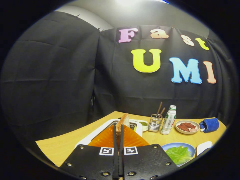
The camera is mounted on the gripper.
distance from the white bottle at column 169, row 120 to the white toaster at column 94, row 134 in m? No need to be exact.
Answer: 0.37
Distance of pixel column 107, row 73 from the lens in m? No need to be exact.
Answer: 0.84
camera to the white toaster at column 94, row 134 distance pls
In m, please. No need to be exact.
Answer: 0.16
